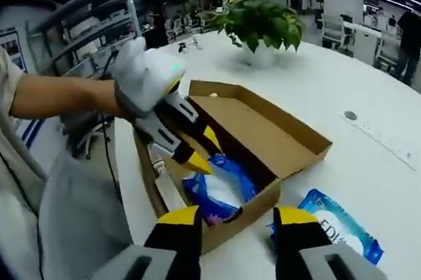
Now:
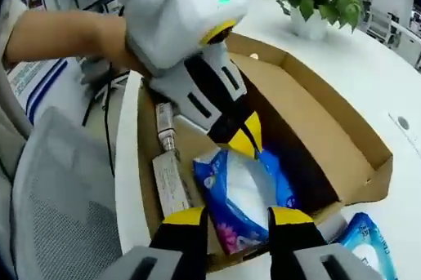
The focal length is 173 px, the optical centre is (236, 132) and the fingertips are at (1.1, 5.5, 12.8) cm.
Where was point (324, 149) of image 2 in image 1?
[266, 150]
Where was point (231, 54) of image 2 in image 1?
[194, 96]
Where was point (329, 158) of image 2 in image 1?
[270, 155]
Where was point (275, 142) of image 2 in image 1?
[233, 153]
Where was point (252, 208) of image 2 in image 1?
[225, 199]
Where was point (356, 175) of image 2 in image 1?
[297, 162]
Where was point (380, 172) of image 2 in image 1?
[319, 155]
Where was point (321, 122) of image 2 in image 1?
[268, 134]
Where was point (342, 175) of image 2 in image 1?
[281, 163]
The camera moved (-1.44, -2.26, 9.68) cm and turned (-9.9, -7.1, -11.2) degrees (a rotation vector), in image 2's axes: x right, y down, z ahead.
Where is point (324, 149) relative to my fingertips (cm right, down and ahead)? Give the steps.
Match in image 1: (266, 150)
Lens distortion: too large to triangulate
Estimated depth ≈ 16.6 cm
Right of the camera ≈ 9.3 cm
Down from the camera ≈ 1.8 cm
From the fingertips = (right, down, depth) - fingertips = (9.3, 1.8, 16.6) - (1.1, 5.5, 12.8) = (8.2, -3.7, 3.8) cm
Between the fingers? no
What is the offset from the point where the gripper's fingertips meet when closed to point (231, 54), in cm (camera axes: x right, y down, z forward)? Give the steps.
Match in image 1: (194, 96)
Lens distortion: small
Without the rotation = (194, 96) rotated by (9.9, 7.1, 11.2) degrees = (225, 59)
Shift in x = 225 - 231 = -6 px, too small to triangulate
Estimated depth ≈ 28.5 cm
Right of the camera ≈ -0.9 cm
Down from the camera ≈ -14.0 cm
From the fingertips = (right, down, depth) - fingertips = (-0.9, -14.0, 28.5) - (1.1, 5.5, 12.8) = (-2.0, -19.5, 15.7) cm
Between the fingers? no
